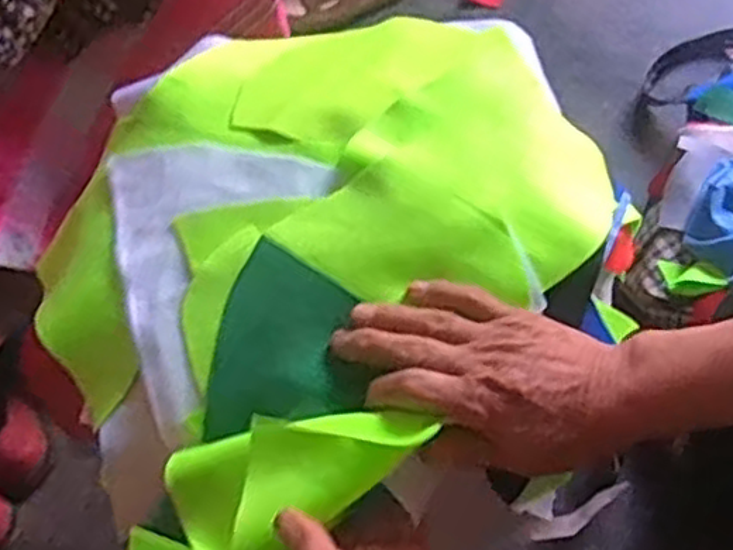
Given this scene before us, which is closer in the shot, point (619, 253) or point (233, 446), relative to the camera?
point (233, 446)

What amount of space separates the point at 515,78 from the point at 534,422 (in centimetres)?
23.5

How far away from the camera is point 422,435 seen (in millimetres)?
434

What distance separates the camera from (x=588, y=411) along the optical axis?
434 millimetres

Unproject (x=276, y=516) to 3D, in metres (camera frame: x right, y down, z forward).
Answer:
(-0.039, 0.110, 0.412)

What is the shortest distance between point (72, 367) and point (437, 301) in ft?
0.678

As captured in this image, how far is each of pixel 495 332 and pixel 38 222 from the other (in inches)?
20.47

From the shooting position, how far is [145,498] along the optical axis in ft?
1.566

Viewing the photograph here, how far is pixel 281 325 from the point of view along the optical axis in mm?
496

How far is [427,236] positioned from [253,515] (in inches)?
6.95

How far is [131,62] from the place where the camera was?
32.43 inches

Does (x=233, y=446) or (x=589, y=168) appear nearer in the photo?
(x=233, y=446)

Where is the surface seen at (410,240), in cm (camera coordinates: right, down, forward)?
(2.7, -2.0, 49.5)

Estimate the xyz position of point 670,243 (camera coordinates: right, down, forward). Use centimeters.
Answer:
(32.9, -3.4, 90.6)

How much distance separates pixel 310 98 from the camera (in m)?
0.548

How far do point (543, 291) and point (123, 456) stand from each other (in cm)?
24.5

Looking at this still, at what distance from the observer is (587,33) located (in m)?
1.134

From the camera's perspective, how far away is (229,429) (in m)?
0.481

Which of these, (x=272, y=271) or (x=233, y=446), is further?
(x=272, y=271)

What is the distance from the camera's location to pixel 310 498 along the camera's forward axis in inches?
16.33

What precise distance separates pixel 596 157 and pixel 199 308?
26.5 centimetres
